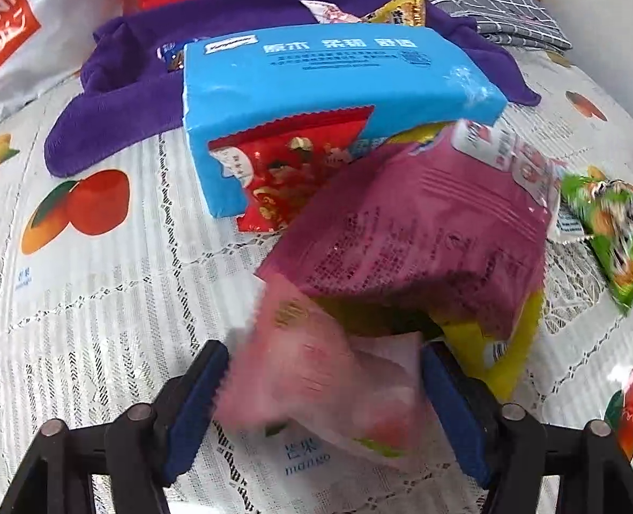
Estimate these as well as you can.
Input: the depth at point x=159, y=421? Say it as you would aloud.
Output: Seven centimetres.
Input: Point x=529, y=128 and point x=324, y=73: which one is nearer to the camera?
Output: Point x=324, y=73.
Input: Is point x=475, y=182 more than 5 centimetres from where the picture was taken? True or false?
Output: True.
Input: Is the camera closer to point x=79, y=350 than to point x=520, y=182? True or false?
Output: False.
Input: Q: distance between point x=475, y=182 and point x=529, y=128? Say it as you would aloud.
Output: Twenty centimetres.
